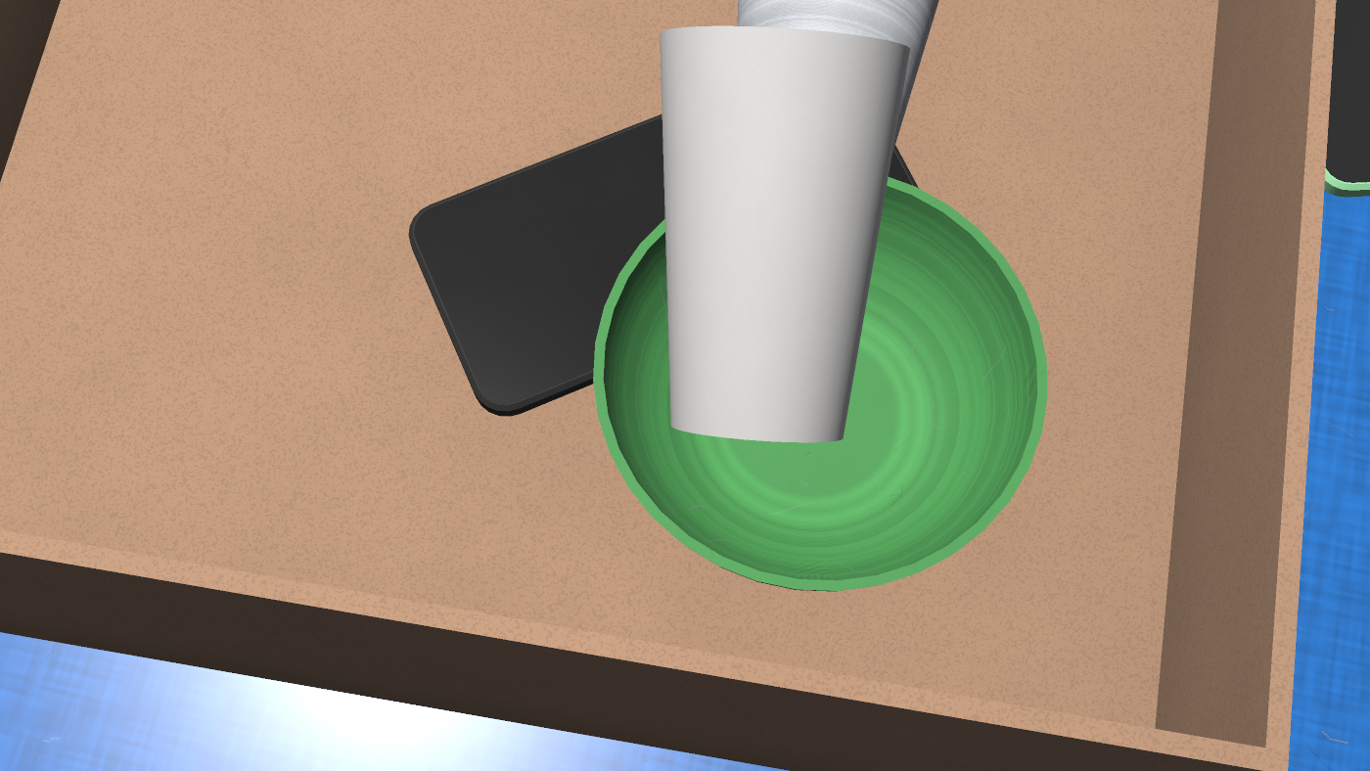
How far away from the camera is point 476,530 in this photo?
1.894ft

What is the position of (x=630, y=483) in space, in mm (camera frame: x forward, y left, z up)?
(535, 15, -28)

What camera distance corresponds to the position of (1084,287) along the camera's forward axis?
606 millimetres

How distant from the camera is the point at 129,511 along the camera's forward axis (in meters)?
0.579

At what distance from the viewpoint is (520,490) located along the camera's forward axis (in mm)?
582

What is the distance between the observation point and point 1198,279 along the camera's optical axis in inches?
23.68

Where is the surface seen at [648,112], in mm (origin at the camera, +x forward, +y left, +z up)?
(627, 12, 91)

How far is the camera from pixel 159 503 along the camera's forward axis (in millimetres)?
580

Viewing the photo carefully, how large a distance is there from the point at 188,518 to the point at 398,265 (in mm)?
104

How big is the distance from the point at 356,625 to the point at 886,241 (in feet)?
0.703

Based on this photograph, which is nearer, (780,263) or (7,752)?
(780,263)

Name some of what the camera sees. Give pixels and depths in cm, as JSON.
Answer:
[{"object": "cup", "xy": [772, 221], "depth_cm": 49.8}]

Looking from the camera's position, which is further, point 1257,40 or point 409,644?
point 1257,40

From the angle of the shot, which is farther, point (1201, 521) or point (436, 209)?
point (436, 209)

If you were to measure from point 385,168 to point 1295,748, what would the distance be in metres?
0.338

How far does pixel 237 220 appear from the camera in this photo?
0.613 m

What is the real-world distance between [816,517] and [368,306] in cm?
15.9

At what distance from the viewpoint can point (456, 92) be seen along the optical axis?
0.630 metres
